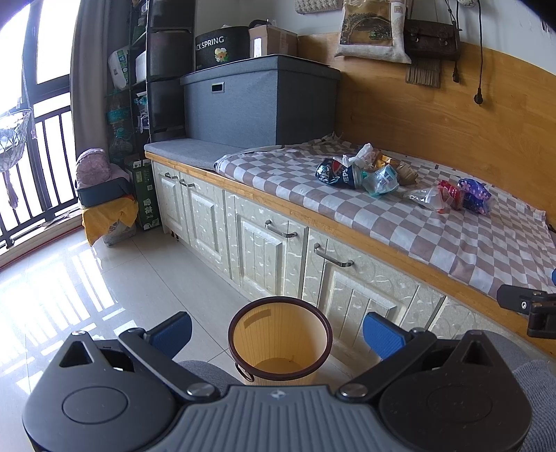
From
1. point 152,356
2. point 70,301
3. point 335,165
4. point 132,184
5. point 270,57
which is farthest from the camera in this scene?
point 132,184

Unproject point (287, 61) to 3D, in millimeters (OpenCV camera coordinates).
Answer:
(32, -634, 685)

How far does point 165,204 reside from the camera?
1.271 m

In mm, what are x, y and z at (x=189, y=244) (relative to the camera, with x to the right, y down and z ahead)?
(-431, -45, 1219)

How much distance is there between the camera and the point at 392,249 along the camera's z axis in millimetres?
433

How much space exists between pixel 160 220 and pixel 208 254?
24.90 inches

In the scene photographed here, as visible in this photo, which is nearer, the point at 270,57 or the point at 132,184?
the point at 270,57

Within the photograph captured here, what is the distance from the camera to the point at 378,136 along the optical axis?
0.915 m

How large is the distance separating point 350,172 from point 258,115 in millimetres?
489

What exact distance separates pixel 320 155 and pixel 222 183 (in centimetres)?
35.9

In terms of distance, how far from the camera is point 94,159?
3.541 feet

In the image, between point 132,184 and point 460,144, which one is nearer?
point 460,144

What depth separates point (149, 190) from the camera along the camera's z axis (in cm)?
137.7

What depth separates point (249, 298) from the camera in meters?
0.998

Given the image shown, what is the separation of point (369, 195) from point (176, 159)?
749mm

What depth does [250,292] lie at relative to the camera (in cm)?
95.3

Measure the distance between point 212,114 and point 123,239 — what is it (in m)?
0.913

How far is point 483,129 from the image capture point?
0.603 metres

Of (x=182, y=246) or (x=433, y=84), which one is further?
(x=182, y=246)

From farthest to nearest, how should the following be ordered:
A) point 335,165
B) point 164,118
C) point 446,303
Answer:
point 164,118 → point 335,165 → point 446,303

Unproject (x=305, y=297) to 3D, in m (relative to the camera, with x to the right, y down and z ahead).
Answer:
(0.080, 0.123, 0.727)

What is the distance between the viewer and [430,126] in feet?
2.448

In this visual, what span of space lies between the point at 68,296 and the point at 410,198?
1.474m
